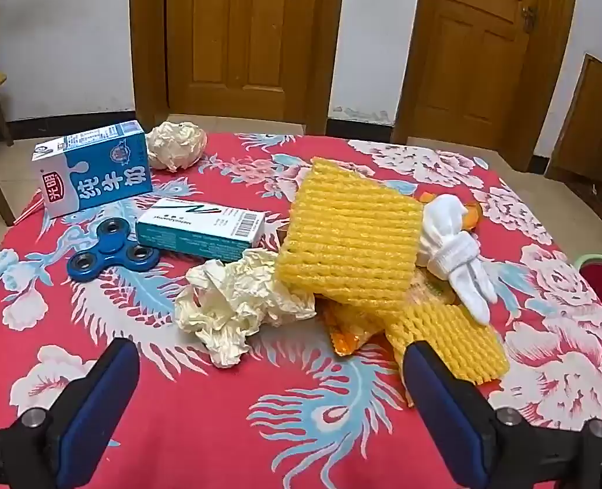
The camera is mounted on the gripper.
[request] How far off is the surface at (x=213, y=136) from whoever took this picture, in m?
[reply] Approximately 0.430 meters.
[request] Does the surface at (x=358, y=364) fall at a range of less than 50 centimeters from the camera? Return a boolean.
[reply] True
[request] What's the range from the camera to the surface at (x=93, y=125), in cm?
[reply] Approximately 164.2 centimeters.
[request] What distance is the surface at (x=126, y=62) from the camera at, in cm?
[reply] Approximately 145.2 centimeters.
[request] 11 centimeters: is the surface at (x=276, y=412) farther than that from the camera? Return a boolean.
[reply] True
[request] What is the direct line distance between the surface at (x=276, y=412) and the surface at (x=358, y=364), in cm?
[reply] Approximately 5.7 centimeters.
